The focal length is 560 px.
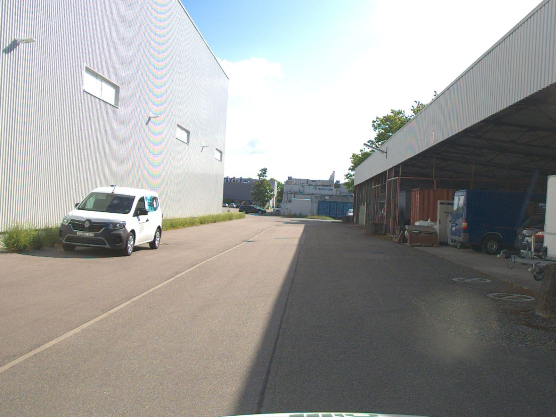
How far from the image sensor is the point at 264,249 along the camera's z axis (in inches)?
808

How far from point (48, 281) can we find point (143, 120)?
2280cm

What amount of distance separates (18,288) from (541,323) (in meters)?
8.23

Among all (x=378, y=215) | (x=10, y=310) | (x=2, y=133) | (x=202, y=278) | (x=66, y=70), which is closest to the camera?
(x=10, y=310)

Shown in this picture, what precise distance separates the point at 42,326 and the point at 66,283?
3.39 m

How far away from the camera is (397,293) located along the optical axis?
33.8 ft

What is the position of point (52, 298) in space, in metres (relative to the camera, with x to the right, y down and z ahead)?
(-3.59, 1.37, 9.15)

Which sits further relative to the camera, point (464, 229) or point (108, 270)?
point (464, 229)

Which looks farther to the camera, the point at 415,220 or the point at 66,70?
the point at 415,220

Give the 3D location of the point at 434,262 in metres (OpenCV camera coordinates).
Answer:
(4.63, 1.53, 16.42)

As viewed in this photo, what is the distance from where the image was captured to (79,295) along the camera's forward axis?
943cm

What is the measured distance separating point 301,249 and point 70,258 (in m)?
8.60

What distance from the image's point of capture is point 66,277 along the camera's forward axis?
11.1m

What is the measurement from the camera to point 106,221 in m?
14.9

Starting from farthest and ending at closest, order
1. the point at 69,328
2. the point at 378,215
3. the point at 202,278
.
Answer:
the point at 378,215
the point at 202,278
the point at 69,328

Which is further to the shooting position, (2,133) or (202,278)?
(2,133)

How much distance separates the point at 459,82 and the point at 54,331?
14770 mm

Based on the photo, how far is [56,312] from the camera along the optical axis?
8075 millimetres

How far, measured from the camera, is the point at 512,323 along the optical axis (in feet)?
24.8

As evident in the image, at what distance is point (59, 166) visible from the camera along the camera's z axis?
71.6 ft

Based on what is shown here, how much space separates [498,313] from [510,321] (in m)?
0.62

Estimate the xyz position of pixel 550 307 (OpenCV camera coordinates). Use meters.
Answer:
(3.93, 1.37, 7.94)

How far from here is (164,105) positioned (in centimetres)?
3625
